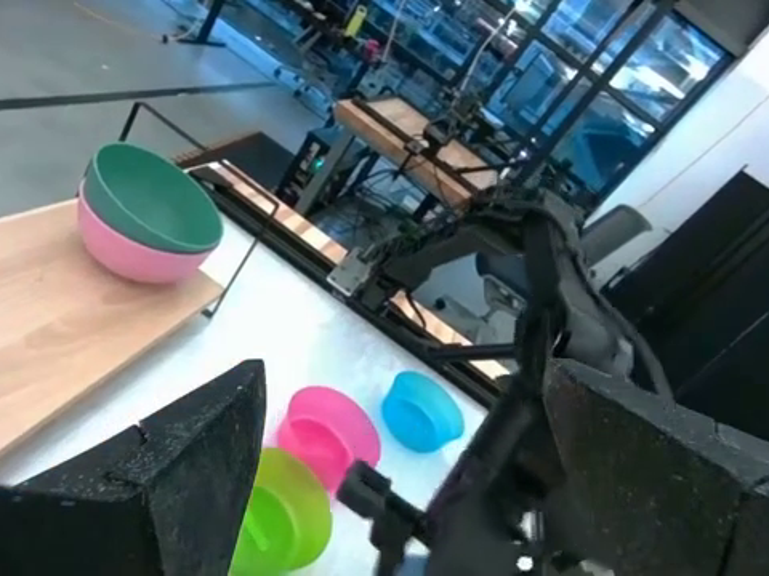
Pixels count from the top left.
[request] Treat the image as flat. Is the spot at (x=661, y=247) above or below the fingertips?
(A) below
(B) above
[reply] B
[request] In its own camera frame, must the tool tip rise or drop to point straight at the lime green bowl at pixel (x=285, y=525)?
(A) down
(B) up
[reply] A
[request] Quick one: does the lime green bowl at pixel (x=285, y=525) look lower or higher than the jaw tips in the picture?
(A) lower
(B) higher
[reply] A
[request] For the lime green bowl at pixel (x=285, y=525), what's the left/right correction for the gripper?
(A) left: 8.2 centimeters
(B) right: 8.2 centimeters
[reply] A
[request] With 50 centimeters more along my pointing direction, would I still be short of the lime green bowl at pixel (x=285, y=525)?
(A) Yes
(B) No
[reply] B
